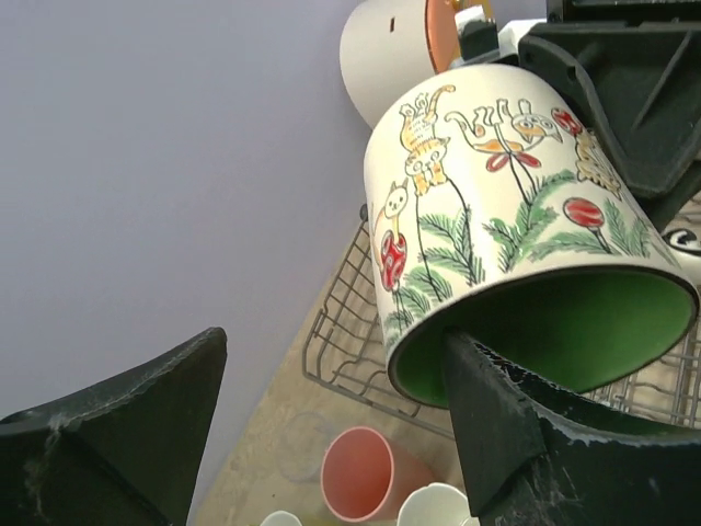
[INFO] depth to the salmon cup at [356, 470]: 0.477 metres
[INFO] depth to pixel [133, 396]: 0.087 metres
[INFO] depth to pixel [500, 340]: 0.187 metres
